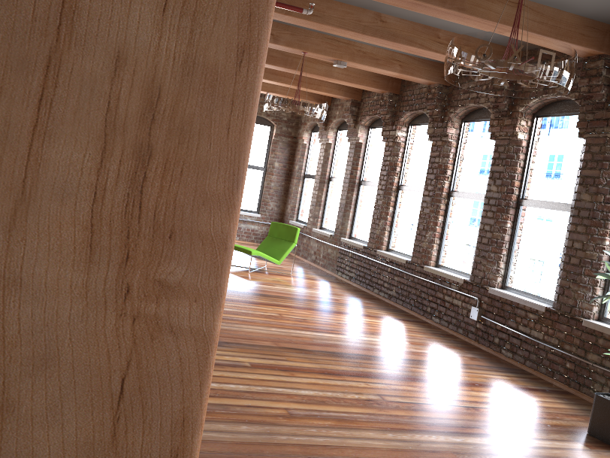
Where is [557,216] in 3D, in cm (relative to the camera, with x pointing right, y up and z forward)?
(262, 13, 702)

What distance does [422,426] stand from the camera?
455cm

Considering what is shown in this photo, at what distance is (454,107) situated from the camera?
346 inches

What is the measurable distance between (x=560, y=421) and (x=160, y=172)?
5.33 meters

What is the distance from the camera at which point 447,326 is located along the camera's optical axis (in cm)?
834

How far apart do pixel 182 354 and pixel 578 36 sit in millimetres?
6249

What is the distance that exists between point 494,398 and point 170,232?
213 inches

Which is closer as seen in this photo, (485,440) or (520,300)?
(485,440)

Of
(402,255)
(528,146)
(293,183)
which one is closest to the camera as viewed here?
(528,146)

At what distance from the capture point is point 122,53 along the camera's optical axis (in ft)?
2.02

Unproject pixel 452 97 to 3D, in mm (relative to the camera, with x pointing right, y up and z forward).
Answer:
(1959, 1749, 8869)

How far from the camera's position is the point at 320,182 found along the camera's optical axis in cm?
1321

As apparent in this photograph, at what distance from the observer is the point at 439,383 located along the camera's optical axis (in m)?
5.76

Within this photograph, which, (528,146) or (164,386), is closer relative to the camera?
(164,386)

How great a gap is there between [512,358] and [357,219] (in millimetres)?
4959

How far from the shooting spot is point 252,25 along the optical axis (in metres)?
0.65

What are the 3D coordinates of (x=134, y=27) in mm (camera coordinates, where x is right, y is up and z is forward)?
(-161, 190, 618)

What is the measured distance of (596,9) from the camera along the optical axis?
5.80 m

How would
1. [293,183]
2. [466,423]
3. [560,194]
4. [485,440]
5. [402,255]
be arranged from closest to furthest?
[485,440] < [466,423] < [560,194] < [402,255] < [293,183]

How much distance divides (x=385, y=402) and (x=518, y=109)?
4.10 metres

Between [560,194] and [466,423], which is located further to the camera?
[560,194]

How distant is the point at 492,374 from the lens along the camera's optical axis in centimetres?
646

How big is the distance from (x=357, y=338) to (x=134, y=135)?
6517 millimetres
